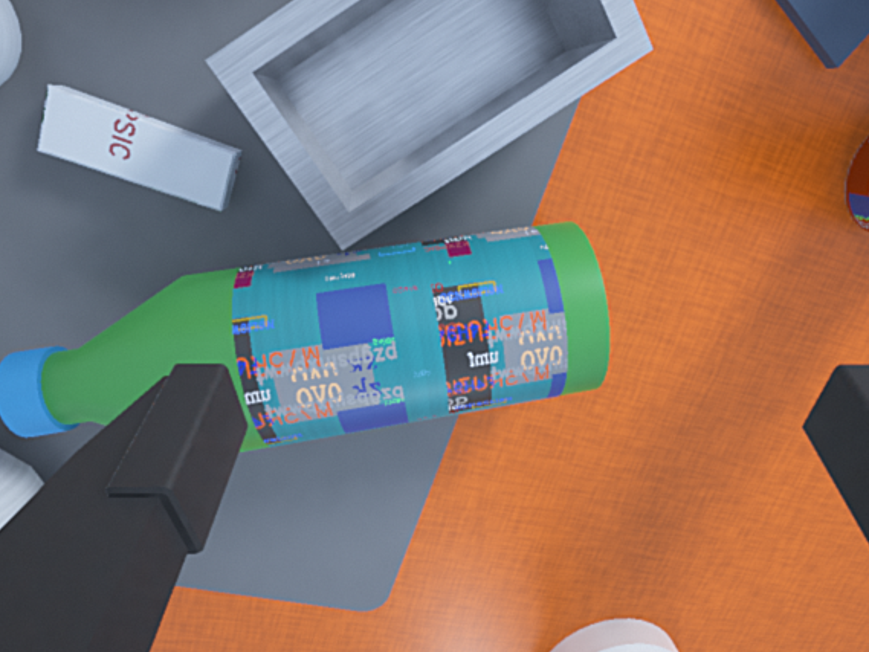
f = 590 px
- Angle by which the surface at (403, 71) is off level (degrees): 0
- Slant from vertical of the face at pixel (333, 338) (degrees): 65
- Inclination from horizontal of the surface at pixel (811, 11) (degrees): 0
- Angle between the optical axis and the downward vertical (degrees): 21
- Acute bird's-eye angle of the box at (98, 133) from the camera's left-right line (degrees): 20
